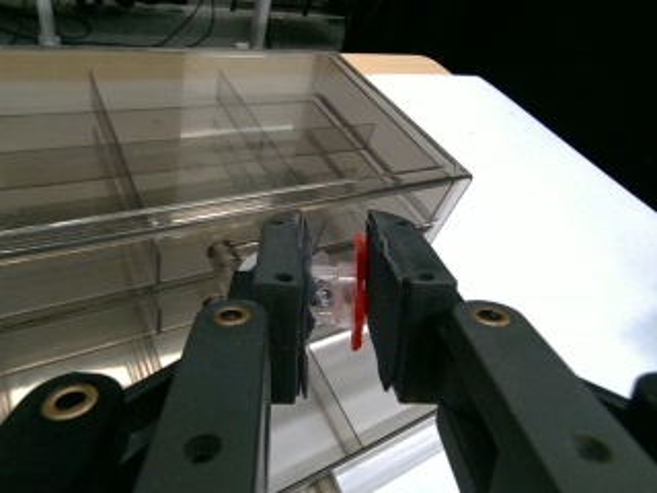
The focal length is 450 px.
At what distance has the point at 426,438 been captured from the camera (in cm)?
23.6

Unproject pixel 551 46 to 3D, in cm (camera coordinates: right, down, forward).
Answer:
(43.2, -39.0, 88.7)

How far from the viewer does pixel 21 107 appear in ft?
0.680

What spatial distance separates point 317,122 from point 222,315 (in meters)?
0.245

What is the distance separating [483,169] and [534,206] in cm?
5.9

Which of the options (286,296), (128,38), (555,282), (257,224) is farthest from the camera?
(128,38)

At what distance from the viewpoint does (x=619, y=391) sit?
11.66 inches

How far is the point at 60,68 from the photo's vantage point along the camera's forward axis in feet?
0.690

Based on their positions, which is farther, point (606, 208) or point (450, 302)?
point (606, 208)

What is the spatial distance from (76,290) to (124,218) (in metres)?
0.031

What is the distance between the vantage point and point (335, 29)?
233.2 centimetres

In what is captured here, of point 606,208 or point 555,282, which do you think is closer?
point 555,282

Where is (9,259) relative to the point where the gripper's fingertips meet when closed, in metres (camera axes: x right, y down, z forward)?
(-0.096, -0.004, 0.010)

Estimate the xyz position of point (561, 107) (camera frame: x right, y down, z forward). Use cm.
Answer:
(45.4, -27.1, 89.2)

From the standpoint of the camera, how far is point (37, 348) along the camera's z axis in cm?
15.9

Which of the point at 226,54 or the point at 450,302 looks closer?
the point at 450,302

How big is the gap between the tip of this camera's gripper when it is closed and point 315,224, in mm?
78

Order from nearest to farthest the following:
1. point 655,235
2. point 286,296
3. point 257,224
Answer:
1. point 286,296
2. point 257,224
3. point 655,235

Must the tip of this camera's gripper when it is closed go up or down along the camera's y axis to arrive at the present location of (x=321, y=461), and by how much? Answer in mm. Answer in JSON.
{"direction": "down", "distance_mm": 94}

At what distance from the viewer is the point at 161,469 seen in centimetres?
4.6

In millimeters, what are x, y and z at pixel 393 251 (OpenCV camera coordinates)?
(13, 1, 91)

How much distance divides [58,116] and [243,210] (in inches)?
5.11

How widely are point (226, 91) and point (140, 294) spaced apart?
0.481ft

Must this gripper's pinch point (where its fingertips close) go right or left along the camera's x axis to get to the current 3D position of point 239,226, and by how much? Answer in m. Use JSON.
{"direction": "left", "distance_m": 0.037}

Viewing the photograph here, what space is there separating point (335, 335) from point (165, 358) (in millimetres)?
95

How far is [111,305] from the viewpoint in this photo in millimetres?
162

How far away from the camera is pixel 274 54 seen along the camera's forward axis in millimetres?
270
